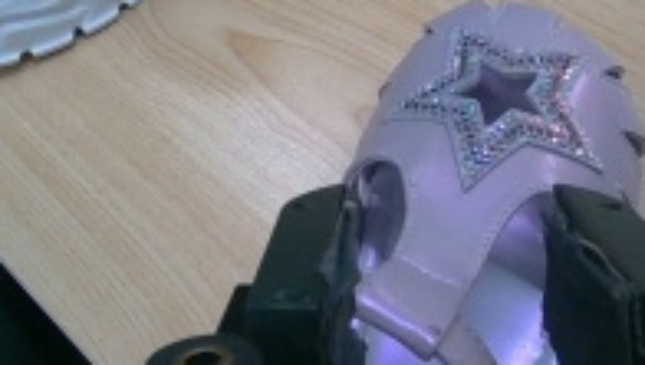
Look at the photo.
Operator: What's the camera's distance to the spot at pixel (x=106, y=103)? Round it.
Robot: 24 centimeters, roughly.
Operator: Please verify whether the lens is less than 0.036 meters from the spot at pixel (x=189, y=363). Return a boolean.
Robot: false
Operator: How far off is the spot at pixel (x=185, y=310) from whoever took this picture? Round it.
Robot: Roughly 20 centimeters from the viewpoint.
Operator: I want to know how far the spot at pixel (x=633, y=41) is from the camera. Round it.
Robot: It's 21 centimeters away.
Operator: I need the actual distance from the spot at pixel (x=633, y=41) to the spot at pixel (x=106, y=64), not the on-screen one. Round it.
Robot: It comes to 17 centimeters.
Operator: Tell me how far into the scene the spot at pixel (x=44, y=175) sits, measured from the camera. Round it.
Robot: 23 centimeters.
